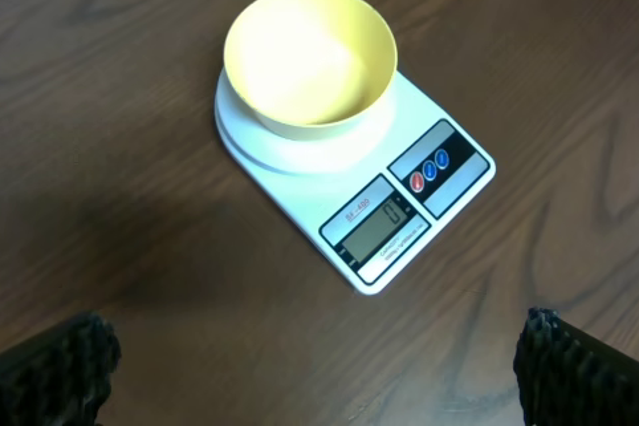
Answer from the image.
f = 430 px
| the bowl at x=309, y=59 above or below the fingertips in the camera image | above |
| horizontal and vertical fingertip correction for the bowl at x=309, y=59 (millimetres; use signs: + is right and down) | (-9, -14) |
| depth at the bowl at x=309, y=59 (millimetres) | 336 |
